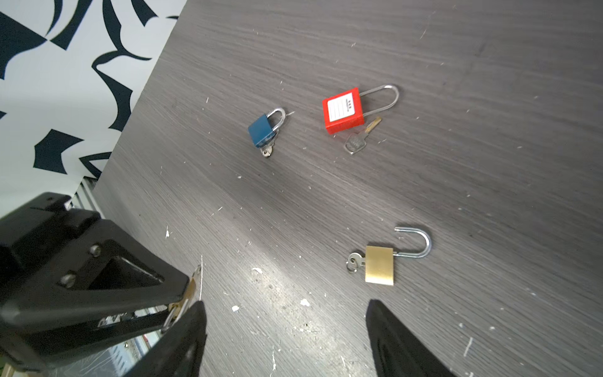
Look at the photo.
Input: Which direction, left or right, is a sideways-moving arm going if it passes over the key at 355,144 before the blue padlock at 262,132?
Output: Left
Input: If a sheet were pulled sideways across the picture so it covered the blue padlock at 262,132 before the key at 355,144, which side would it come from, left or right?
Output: Left
